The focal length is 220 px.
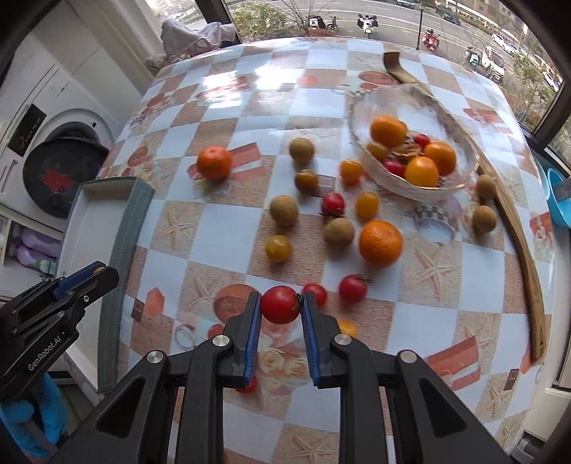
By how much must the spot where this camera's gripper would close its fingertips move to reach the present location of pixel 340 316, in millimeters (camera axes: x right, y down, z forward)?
(48, 23, 39)

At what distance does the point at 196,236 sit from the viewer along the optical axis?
218 mm

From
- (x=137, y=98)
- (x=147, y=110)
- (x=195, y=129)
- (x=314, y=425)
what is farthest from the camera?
(x=137, y=98)

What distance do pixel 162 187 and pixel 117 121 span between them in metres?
0.988

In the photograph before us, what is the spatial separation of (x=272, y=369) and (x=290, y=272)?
8.8cm

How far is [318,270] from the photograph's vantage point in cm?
18.2

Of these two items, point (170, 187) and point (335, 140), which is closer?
point (335, 140)

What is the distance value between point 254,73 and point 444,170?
318 mm

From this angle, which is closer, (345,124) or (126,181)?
(345,124)

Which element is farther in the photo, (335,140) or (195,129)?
(195,129)

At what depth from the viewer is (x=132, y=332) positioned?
0.207 m

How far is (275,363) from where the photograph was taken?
16.8 centimetres

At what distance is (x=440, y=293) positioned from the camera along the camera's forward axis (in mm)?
151

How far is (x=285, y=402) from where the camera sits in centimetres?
15.6

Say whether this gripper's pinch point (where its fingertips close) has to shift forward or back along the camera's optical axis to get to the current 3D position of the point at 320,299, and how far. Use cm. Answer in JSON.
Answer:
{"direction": "forward", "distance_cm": 3.0}

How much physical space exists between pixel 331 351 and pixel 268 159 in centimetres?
20.3

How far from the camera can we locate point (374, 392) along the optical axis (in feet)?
0.151

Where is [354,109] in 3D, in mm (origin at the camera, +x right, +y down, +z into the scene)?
(67, -122, 163)

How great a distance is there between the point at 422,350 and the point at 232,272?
187 millimetres

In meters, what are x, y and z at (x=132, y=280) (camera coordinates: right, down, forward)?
(-0.183, 0.046, 0.225)

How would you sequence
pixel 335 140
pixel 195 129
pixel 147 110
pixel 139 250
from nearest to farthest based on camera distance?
pixel 335 140 < pixel 139 250 < pixel 195 129 < pixel 147 110

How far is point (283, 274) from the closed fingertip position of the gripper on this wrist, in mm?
60

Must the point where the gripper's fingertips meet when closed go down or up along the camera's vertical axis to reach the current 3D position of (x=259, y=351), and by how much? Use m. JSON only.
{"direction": "down", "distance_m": 0.057}

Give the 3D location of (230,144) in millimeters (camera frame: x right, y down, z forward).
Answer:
(-61, -121, 243)

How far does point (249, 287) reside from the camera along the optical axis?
7.53 inches

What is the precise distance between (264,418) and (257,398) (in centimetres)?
2.4

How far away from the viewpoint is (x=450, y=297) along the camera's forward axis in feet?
0.483
